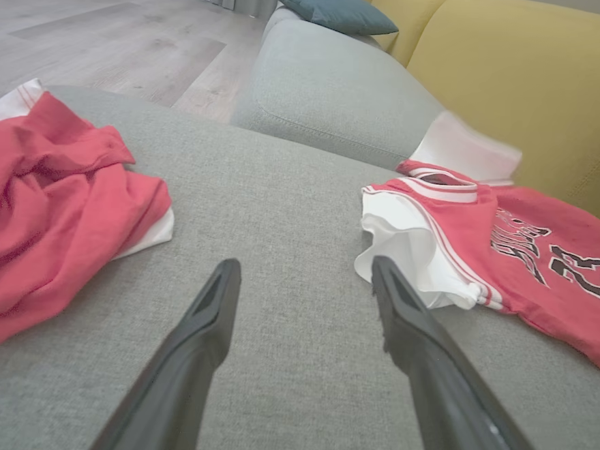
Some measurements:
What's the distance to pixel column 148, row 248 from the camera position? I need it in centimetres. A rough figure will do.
20

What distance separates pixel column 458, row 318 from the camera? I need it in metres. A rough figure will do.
0.23

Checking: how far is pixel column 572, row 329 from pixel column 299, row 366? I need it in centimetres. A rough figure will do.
21

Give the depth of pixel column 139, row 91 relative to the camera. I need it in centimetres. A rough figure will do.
123

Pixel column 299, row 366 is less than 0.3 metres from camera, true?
yep

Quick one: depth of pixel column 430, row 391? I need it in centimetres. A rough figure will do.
6

